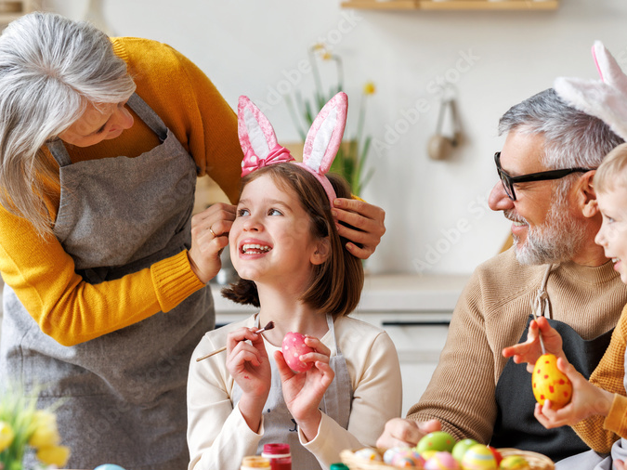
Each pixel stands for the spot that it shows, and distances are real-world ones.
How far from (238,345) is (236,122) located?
62 cm

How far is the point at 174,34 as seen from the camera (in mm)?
3468

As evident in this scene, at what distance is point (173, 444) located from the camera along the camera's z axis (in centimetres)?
195

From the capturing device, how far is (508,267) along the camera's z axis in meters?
1.69

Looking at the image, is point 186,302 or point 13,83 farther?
point 186,302

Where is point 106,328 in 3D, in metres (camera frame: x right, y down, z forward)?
(-0.39, 0.18, 1.69)

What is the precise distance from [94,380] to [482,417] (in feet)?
2.67

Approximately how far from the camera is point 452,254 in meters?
3.37

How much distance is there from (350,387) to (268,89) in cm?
202

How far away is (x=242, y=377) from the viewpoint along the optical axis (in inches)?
56.4

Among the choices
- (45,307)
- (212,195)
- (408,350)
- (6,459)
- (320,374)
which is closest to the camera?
(6,459)

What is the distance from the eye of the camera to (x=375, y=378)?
5.23 ft

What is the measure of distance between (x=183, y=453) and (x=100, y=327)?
0.43m

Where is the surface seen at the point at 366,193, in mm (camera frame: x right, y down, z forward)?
(203, -158, 3418)

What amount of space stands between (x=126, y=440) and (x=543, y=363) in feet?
3.49

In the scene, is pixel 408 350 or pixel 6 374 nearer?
pixel 6 374

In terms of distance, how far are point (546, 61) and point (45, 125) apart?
227 centimetres

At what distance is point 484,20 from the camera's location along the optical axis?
10.8 feet

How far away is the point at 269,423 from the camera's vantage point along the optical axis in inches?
62.5

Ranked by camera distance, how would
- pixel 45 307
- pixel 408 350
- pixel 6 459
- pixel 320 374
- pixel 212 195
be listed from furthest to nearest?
pixel 212 195
pixel 408 350
pixel 45 307
pixel 320 374
pixel 6 459

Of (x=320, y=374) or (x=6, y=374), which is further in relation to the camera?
(x=6, y=374)

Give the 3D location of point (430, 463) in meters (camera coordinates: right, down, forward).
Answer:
(0.14, 0.28, 1.07)

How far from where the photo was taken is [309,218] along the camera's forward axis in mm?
1635
